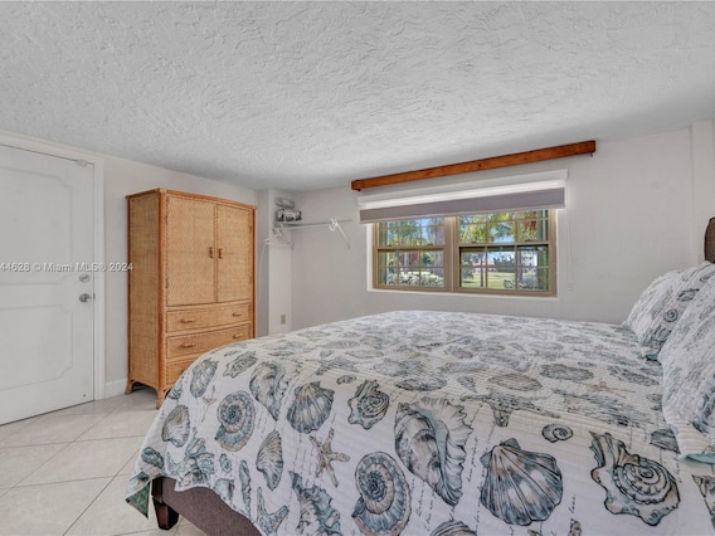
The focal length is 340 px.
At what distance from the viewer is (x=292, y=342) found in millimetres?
1655

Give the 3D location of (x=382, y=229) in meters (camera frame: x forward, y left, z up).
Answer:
(3.96, -0.30, 0.45)

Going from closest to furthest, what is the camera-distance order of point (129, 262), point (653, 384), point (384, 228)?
point (653, 384) < point (129, 262) < point (384, 228)

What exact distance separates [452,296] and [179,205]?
2637 millimetres

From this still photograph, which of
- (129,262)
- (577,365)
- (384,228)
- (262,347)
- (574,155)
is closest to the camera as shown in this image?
(577,365)

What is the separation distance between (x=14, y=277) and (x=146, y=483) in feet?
7.23

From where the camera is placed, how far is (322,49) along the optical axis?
1520 mm

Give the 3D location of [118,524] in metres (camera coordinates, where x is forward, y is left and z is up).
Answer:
(1.53, 1.04, -1.12)

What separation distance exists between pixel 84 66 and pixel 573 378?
251 cm

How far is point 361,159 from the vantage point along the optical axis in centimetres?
306

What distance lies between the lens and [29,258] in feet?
8.75

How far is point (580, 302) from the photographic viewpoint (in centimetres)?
269

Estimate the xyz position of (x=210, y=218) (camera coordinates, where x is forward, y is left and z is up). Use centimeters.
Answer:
(321, 136, 46)

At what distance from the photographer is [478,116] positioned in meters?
2.15

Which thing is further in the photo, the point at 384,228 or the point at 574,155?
the point at 384,228

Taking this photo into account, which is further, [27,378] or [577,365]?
[27,378]

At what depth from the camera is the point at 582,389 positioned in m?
1.00

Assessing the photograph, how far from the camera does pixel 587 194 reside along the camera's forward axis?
2.65 metres

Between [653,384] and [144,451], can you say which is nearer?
[653,384]

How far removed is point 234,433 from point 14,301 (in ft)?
8.25

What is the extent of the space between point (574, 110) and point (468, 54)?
39.6 inches

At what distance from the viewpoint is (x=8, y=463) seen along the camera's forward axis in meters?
2.01

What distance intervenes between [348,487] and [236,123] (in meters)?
2.25
